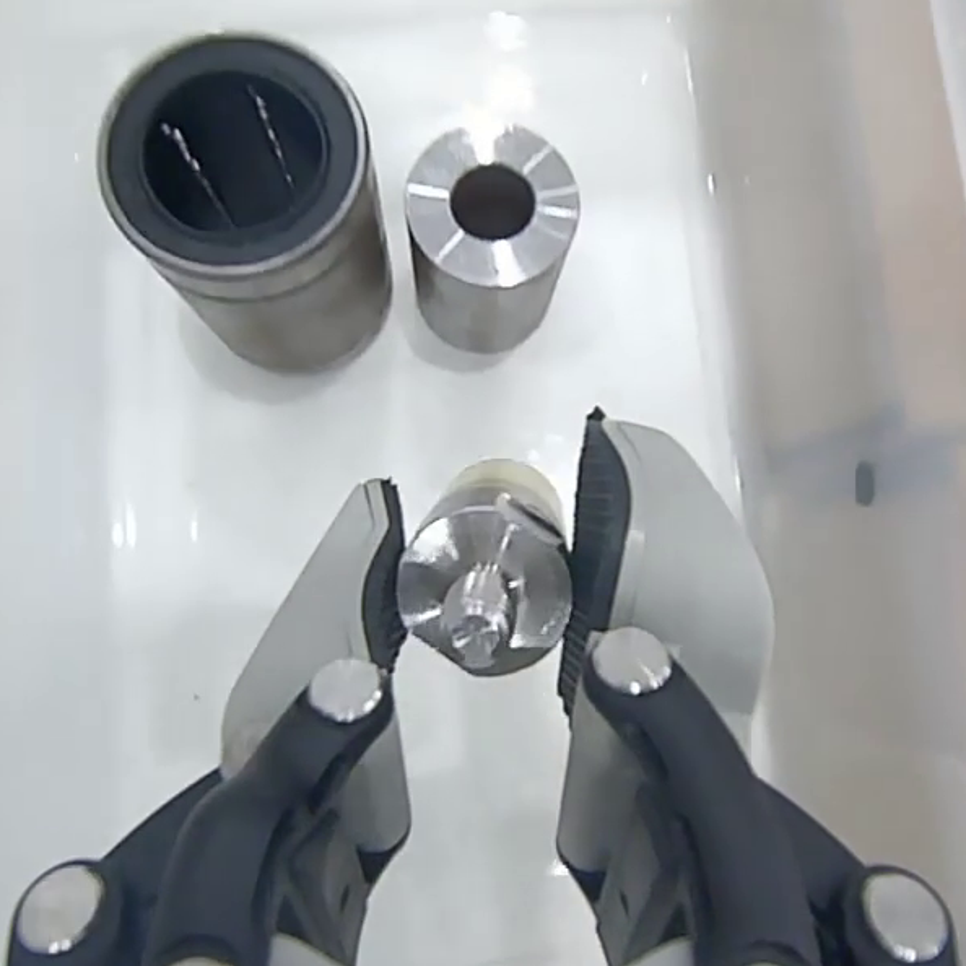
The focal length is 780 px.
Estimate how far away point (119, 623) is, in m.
0.197
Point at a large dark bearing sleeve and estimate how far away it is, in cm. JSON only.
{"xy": [246, 195], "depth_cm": 17.9}
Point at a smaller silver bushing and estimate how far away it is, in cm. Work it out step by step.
Position in the image: (487, 238)
Opposite edges: (411, 246), (575, 233)
Size in pixels = sqrt((575 - 411)^2 + (246 - 233)^2) = 165 px
Physical size: about 3.5 cm
Distance = focal length * physical size / size in pixels = 780 * 3.5 / 165 = 16.5 cm
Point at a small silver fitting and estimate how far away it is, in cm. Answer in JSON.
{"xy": [487, 589], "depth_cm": 10.6}
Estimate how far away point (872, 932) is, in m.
0.067
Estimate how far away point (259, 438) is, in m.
0.207
